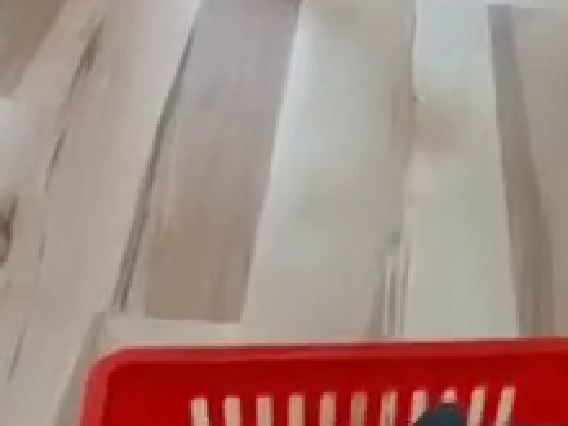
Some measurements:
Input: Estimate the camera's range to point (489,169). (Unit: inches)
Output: About 12.7 in.
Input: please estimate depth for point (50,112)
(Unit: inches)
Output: About 13.5 in.
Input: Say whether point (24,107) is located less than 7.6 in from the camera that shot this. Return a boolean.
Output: False
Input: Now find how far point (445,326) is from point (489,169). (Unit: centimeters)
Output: About 8.6 cm.
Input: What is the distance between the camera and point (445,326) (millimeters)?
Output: About 263 mm.
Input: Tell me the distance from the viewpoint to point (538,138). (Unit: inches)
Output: About 13.3 in.
